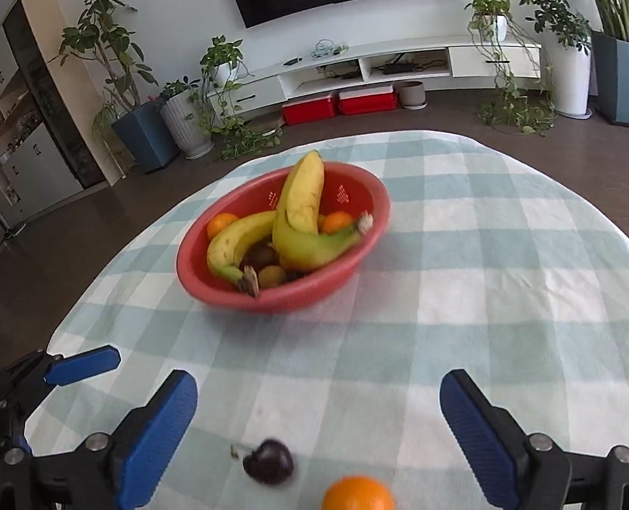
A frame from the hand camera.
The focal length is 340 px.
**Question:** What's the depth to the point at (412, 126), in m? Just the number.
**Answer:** 1.668

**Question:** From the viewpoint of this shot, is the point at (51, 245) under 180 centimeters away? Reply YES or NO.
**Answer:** NO.

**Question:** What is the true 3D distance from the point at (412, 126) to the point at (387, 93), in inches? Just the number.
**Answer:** 13.6

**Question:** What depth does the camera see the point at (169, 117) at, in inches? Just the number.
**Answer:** 81.2

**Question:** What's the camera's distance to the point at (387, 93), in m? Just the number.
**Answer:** 1.836

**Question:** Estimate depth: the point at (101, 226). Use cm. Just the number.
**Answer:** 206.6

